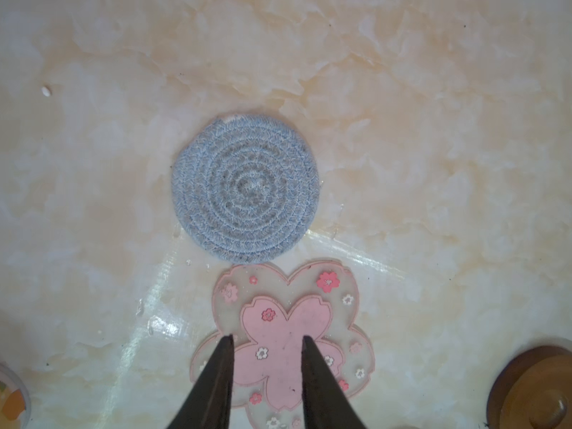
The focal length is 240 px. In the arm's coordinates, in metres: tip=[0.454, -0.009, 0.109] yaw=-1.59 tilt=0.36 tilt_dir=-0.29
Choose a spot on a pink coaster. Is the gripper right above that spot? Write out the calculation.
Pink coaster: at (270, 309)
Spot straight below the gripper: (255, 264)
Gap right in the picture ≈ 0.012 m
Gap up in the picture ≈ -0.037 m
Picture right, in the arm's axes = (cos(yaw), sin(yaw)) = (cos(-1.59), sin(-1.59)) = (-0.019, -1.000)
Picture up, in the arm's axes = (-sin(yaw), cos(yaw)) = (1.000, -0.019)
Move = gap right × picture right + gap up × picture up = 0.012 × (-0.019, -1.000) + (-0.037) × (1.000, -0.019) = (-0.037, -0.011) m
Target = tip + move = (0.454, -0.009) + (-0.037, -0.011) = (0.417, -0.020) m
Length of the move = √((-0.037)² + (-0.011)²) = 0.039 m
Lined up (within 0.02 m)? 0.039 ≥ 0.02, so no
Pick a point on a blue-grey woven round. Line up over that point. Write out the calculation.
Blue-grey woven round: at (244, 174)
Spot straight below the gripper: (255, 264)
Gap right in the picture ≈ -0.008 m
Gap up in the picture ≈ 0.065 m
Picture right, in the arm's axes = (cos(yaw), sin(yaw)) = (cos(-1.59), sin(-1.59)) = (-0.019, -1.000)
Picture up, in the arm's axes = (-sin(yaw), cos(yaw)) = (1.000, -0.019)
Move = gap right × picture right + gap up × picture up = -0.008 × (-0.019, -1.000) + 0.065 × (1.000, -0.019) = (0.065, 0.007) m
Target = tip + move = (0.454, -0.009) + (0.065, 0.007) = (0.519, -0.002) m
Length of the move = √(0.065² + 0.007²) = 0.065 m
Lined up already (within 0.02 m)? 0.065 ≥ 0.02, so no
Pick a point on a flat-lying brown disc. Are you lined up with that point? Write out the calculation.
Flat-lying brown disc: at (547, 390)
Spot straight below the gripper: (255, 264)
Gap right in the picture ≈ 0.264 m
Gap up in the picture ≈ -0.120 m
Picture right, in the arm's axes = (cos(yaw), sin(yaw)) = (cos(-1.59), sin(-1.59)) = (-0.019, -1.000)
Picture up, in the arm's axes = (-sin(yaw), cos(yaw)) = (1.000, -0.019)
Move = gap right × picture right + gap up × picture up = 0.264 × (-0.019, -1.000) + (-0.120) × (1.000, -0.019) = (-0.125, -0.262) m
Target = tip + move = (0.454, -0.009) + (-0.125, -0.262) = (0.329, -0.271) m
Length of the move = √((-0.125)² + (-0.262)²) = 0.290 m
Lined up (within 0.02 m)? 0.290 ≥ 0.02, so no
